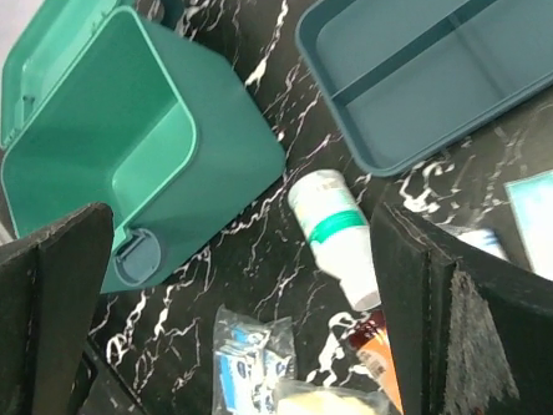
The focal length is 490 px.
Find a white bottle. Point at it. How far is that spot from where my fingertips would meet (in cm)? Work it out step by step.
Where the fingertips would meet: at (240, 210), depth ≈ 14.9 cm
White bottle: at (334, 224), depth ≈ 33.6 cm
Ahead = object depth - fingertip depth = 33.6 - 14.9 = 18.7 cm
Right of the fingertips ≈ 5.4 cm
Down from the fingertips ≈ 3.1 cm
Distance = sqrt(ahead^2 + right^2 + down^2) = sqrt(18.7^2 + 5.4^2 + 3.1^2) = 19.7 cm
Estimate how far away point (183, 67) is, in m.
0.38
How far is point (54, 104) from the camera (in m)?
0.44
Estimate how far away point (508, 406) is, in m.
0.07
